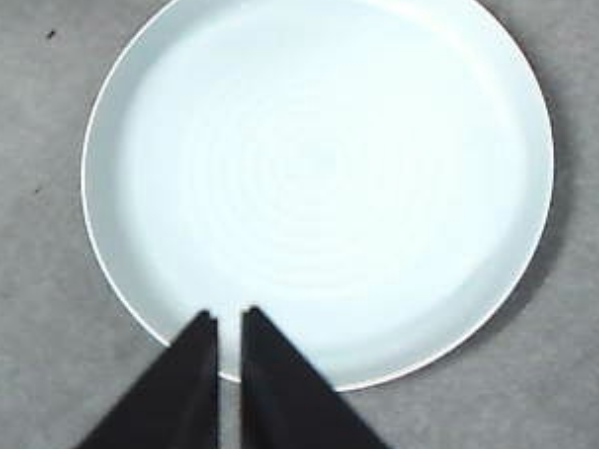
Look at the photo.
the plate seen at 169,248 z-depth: 362 millimetres
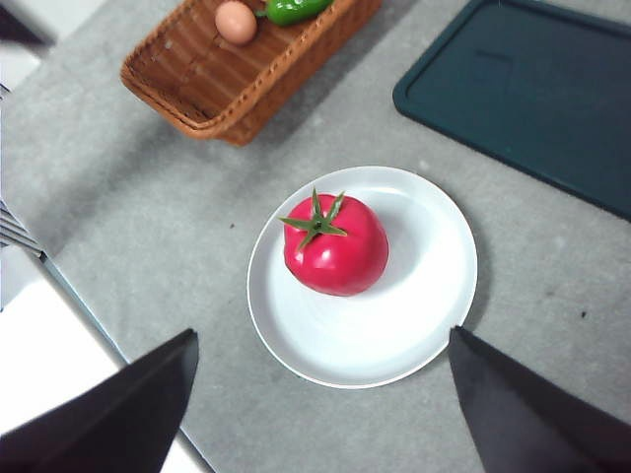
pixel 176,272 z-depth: 429 millimetres
